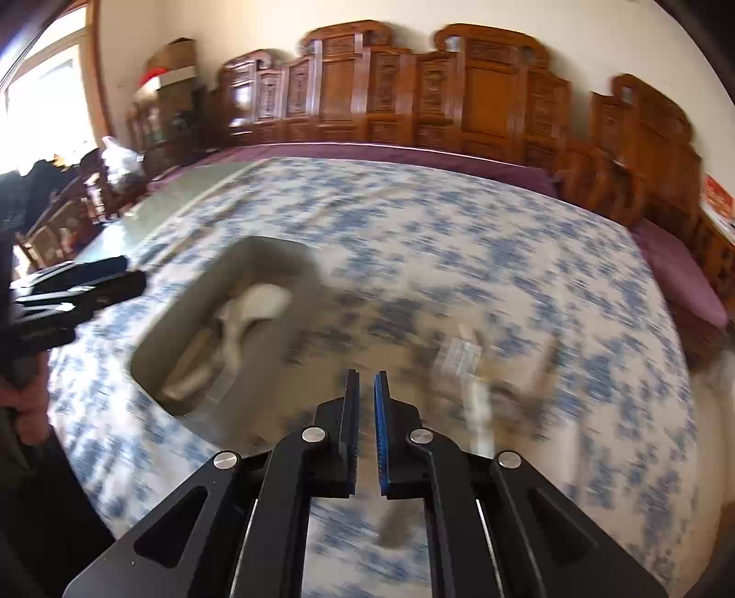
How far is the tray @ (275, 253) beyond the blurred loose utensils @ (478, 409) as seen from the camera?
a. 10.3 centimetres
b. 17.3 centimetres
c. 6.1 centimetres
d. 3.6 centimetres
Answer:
a
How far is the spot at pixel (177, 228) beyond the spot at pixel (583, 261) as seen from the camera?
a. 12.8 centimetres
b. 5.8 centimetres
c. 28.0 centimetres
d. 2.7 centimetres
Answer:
a
